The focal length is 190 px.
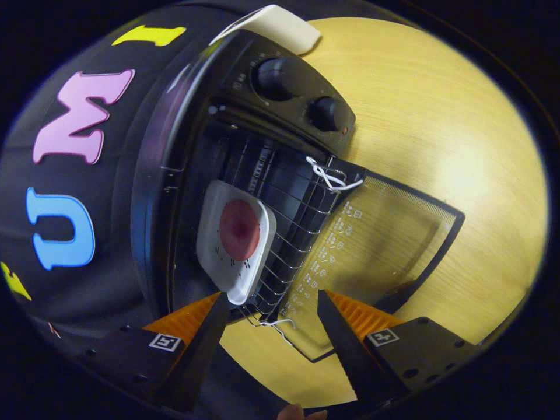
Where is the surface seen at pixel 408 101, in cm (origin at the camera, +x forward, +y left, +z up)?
(16.3, -16.8, 16.4)

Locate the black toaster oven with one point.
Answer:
(268,105)

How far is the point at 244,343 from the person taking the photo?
0.32m

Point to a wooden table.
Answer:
(449, 146)

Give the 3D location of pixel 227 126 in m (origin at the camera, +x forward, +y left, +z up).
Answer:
(0.110, 0.033, 0.062)

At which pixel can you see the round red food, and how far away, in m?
[236, 242], 0.207 m

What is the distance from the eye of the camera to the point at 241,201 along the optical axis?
0.20m

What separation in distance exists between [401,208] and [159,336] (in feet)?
0.78

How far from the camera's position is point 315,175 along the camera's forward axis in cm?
18.5

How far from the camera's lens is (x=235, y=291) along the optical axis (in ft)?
0.66

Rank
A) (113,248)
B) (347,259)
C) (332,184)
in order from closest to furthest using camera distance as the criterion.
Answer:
1. (332,184)
2. (347,259)
3. (113,248)

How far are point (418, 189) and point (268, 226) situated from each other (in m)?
0.17

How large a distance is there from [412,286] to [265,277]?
0.18 metres

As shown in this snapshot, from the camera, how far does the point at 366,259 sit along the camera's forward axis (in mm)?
199

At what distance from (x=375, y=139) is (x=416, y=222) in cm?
12.2

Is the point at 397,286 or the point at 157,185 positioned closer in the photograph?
the point at 157,185

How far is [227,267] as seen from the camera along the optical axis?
8.57 inches

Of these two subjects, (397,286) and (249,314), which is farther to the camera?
(249,314)

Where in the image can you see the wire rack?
(297, 233)

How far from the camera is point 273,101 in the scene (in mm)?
106

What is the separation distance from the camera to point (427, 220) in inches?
6.19
